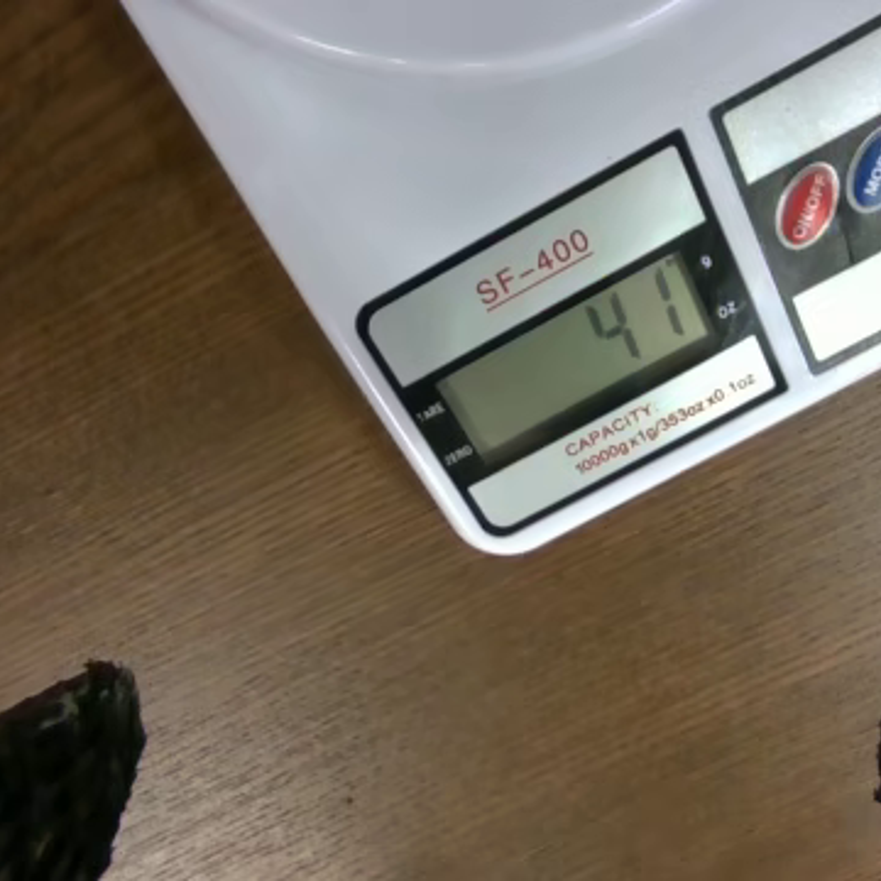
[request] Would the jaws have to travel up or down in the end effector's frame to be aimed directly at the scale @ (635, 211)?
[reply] To aim directly at the scale @ (635, 211), the end effector must shift, in its own frame, up.
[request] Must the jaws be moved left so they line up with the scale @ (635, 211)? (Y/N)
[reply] N
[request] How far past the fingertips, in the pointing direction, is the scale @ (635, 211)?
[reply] 7.8 centimeters or so.
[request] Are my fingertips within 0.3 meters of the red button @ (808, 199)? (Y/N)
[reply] Y
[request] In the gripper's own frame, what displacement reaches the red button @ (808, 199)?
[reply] It's 5.3 centimeters right, 4.8 centimeters up and 8.1 centimeters forward.
